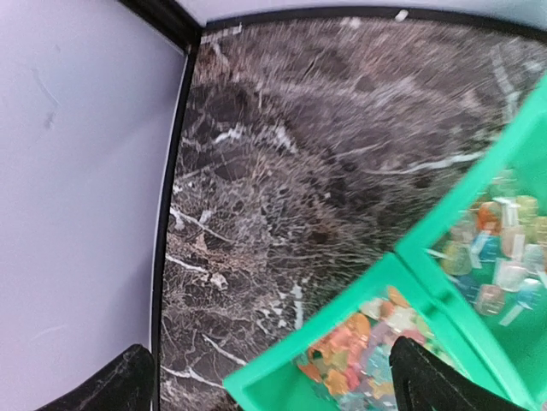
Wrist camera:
**Question:** Next: pixel x=220, y=294 or pixel x=344, y=349, which is closer to the camera? Return JSON.
**Answer:** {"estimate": "pixel x=344, y=349"}

**Question:** Next: pixel x=201, y=65 or pixel x=502, y=337, which is closer to the camera? Return JSON.
**Answer:** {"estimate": "pixel x=502, y=337"}

**Question:** Next: pixel x=224, y=196 or pixel x=348, y=378, which is closer to the camera? Return JSON.
**Answer:** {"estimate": "pixel x=348, y=378"}

